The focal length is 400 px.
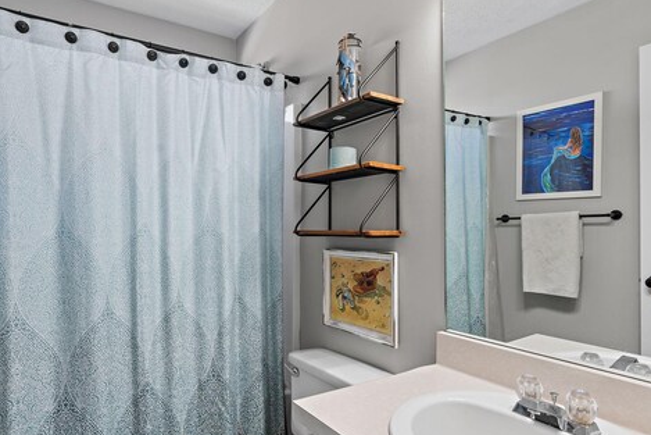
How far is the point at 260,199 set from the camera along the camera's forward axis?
189 centimetres

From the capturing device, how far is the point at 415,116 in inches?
53.9

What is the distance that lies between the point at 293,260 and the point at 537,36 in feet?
4.40

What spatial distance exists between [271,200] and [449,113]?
3.13ft

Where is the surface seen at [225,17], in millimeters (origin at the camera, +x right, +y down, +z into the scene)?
(-568, -1112, 2222)

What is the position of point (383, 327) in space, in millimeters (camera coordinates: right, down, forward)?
(204, 399, 1439)

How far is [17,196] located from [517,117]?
1642 millimetres

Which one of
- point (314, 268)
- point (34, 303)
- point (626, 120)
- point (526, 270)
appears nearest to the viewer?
point (626, 120)

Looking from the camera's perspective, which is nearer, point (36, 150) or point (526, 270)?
point (526, 270)

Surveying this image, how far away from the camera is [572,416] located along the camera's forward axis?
823 millimetres

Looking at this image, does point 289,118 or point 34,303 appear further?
point 289,118

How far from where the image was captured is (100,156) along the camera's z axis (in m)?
1.50

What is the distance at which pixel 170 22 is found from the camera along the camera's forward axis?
226 centimetres

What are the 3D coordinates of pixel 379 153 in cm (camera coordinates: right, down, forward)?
(19, -23, 150)

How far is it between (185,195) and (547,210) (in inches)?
52.0

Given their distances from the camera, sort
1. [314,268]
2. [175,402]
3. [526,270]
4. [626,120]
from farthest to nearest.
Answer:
[314,268] → [175,402] → [526,270] → [626,120]

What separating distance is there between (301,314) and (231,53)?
1672 millimetres

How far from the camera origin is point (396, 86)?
1433mm

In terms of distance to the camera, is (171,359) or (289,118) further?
(289,118)

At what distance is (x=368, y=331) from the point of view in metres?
1.50

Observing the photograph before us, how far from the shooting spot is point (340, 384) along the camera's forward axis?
54.1 inches

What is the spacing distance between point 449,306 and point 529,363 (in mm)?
274

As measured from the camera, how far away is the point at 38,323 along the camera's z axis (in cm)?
133
